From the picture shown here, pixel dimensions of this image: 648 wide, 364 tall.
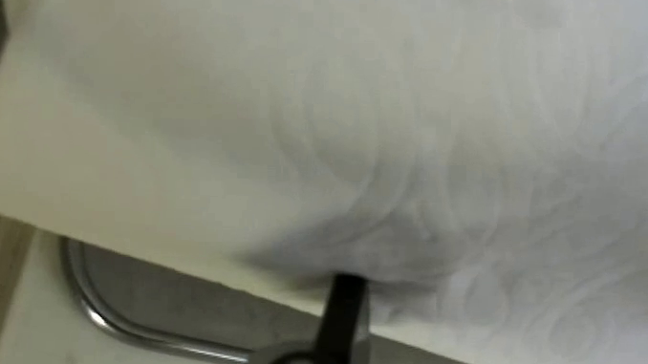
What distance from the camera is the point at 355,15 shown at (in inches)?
5.06

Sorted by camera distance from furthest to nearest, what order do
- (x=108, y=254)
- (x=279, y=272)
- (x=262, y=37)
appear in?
(x=108, y=254), (x=279, y=272), (x=262, y=37)

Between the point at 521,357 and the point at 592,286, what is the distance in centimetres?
2.4

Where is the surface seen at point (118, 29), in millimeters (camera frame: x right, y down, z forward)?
(-34, -25, 126)

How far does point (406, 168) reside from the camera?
0.136 meters

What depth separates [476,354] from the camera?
158 mm

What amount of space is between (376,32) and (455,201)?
0.037 meters

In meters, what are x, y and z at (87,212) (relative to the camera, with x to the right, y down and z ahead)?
(-0.043, 0.006, 0.138)

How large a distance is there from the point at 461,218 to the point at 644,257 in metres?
0.046

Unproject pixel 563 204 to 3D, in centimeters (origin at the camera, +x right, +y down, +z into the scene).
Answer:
(5.0, 0.5, 14.2)

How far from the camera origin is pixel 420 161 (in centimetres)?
13.6

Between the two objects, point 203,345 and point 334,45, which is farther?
point 203,345

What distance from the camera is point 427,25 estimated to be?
13.0 centimetres

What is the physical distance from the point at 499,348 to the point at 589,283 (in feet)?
0.084

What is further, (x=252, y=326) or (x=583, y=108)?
(x=252, y=326)

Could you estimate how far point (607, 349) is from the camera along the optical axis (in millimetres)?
159

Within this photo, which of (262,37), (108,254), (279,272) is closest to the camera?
(262,37)

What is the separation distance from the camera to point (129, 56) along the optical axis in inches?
5.01

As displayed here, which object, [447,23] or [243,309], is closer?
[447,23]

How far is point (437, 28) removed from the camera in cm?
13.0

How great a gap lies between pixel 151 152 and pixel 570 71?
81 millimetres

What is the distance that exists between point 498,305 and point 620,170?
0.131ft

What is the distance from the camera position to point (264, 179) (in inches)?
5.40
